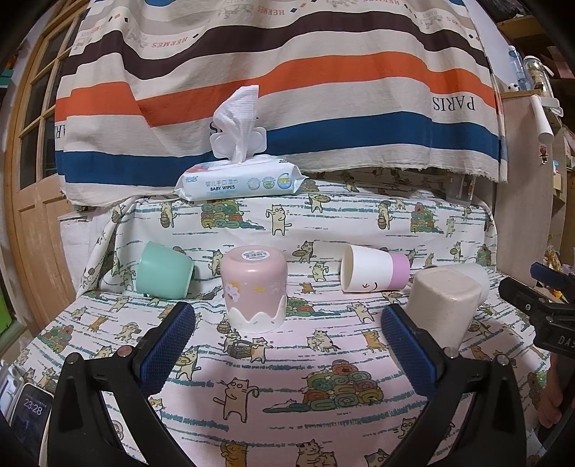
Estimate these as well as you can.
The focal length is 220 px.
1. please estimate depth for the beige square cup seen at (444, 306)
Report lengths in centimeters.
14.3 centimeters
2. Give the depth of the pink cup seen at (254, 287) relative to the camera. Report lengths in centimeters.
24.1 centimeters
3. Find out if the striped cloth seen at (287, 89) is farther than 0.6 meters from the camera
nope
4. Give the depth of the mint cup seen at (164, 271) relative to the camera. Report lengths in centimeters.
31.1 centimeters
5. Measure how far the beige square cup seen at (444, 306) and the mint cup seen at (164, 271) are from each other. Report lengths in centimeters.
36.6 centimeters
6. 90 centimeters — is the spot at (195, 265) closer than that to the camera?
yep
